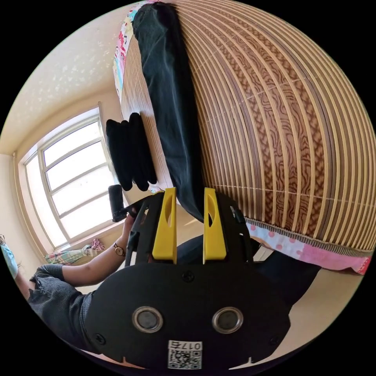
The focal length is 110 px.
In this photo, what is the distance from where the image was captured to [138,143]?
14.95 inches

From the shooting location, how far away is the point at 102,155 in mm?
1144

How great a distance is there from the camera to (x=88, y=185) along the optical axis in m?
1.129

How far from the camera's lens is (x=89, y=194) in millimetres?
1152

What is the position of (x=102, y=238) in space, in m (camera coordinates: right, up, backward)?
(-1.240, -0.668, -1.222)

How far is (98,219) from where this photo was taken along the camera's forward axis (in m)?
1.256

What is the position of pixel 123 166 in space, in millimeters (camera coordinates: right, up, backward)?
(-260, 108, -390)

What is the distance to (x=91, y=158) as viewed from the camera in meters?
1.096

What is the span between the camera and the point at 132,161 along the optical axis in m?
0.404

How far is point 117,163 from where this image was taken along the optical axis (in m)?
0.372

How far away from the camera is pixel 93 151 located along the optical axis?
42.67 inches
